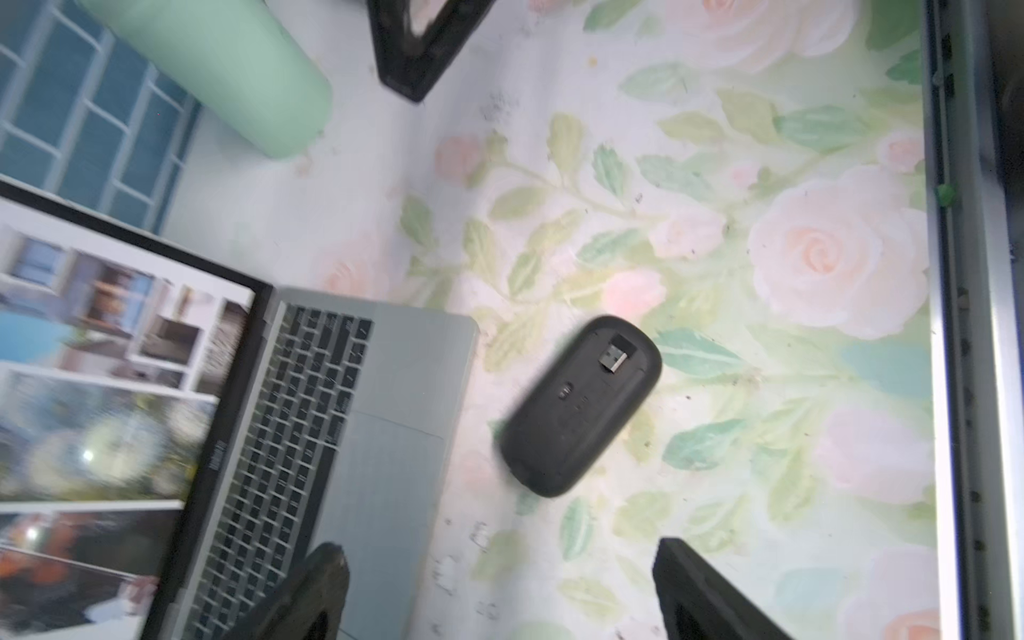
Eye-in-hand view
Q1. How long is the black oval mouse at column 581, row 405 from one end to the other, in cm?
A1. 11.1

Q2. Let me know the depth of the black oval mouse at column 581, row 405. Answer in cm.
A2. 21.3

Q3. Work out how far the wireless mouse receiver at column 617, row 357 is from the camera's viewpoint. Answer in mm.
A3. 212

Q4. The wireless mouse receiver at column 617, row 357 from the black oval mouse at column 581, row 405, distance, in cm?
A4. 3.4

